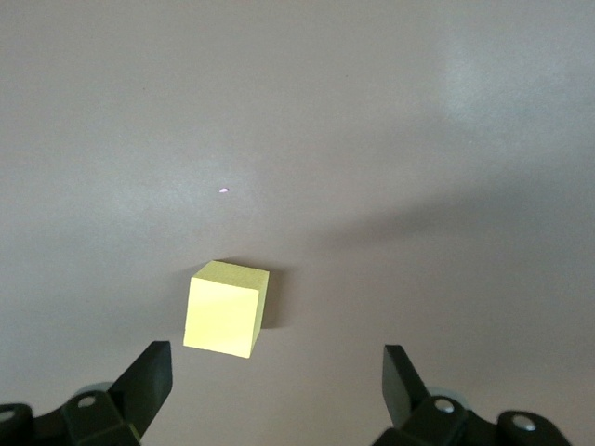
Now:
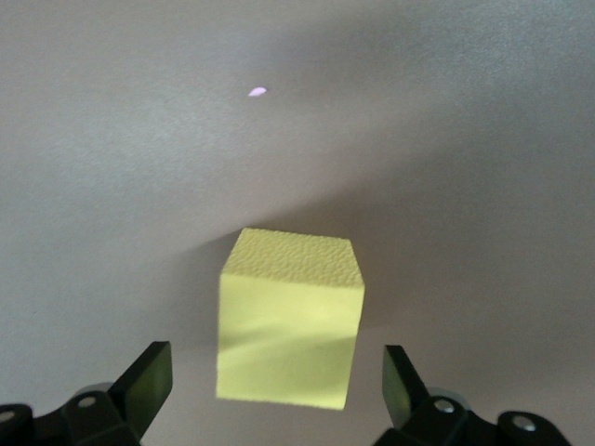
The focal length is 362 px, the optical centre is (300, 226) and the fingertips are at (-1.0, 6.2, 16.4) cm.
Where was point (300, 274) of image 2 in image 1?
[230, 282]
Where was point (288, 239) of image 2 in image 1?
[234, 267]
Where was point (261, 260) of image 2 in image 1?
[214, 275]
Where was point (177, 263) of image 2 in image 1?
[172, 277]
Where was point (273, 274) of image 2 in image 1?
[217, 281]
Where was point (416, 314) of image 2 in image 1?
[310, 320]
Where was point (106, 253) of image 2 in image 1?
[134, 269]
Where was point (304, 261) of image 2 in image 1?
[236, 277]
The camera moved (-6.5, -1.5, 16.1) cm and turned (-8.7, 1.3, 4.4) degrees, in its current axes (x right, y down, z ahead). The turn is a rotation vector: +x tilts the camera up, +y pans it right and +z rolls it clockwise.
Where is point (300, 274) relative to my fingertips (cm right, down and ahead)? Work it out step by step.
Same point in image 1: (230, 282)
Lens distortion: small
With the camera's turn undone = (230, 282) rotated by (8.7, -1.3, -4.4) degrees = (225, 232)
Parallax in x = 225 − 300 = -75 px
Pixels from centre = 225 − 300 = -75 px
Depth = (focal length × move right − pixels from centre × move ahead) / parallax = (362 × (-6.5) − (-75) × 16.1) / (-75) = (-2353 − (-1207.5)) / (-75) = -1145.5 / (-75) = 15.3 cm
Right of the camera = (x − centre x) × depth / focal length = (300 − 300) × 15.3 / 362 = 0.0 cm
Down from the camera = (y − centre y) × depth / focal length = (274 − 226) × 15.3 / 362 = 2.0 cm
From the fingertips = (right, down, depth) − fingertips = (0.0, 2.0, 15.3) − (-1.0, 6.2, 16.4) = (1.0, -4.2, -1.1) cm
Between the fingers? no
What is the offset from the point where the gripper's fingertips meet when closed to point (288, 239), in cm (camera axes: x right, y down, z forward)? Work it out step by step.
Same point in image 1: (234, 267)
Lens distortion: small
With the camera's turn undone = (234, 267) rotated by (8.7, -1.3, -4.4) degrees = (227, 217)
Parallax in x = 227 − 288 = -61 px
Pixels from centre = 227 − 300 = -73 px
Depth = (focal length × move right − pixels from centre × move ahead) / parallax = (362 × (-6.5) − (-73) × 16.1) / (-61) = (-2353 − (-1175.3)) / (-61) = -1177.7 / (-61) = 19.3 cm
Right of the camera = (x − centre x) × depth / focal length = (288 − 300) × 19.3 / 362 = -0.6 cm
Down from the camera = (y − centre y) × depth / focal length = (239 − 226) × 19.3 / 362 = 0.7 cm
From the fingertips = (right, down, depth) − fingertips = (-0.6, 0.7, 19.3) − (-1.0, 6.2, 16.4) = (0.4, -5.5, 2.9) cm
Between the fingers? no
